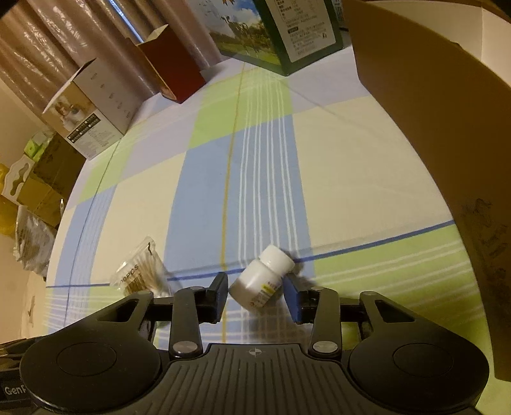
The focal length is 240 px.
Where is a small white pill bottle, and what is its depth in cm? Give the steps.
Location: (260, 281)
Endpoints: (239, 304), (285, 253)
Apparent span = sqrt((285 - 239)^2 + (304 - 253)^2) = 69 px
True span ≈ 4.8 cm
Distance = focal length * true span / apparent span = 240 * 4.8 / 69 = 16.7 cm
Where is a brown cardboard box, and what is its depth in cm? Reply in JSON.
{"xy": [440, 134], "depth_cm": 12.1}
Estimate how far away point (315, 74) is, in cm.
28.5
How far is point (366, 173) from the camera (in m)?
0.188
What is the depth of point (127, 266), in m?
0.227
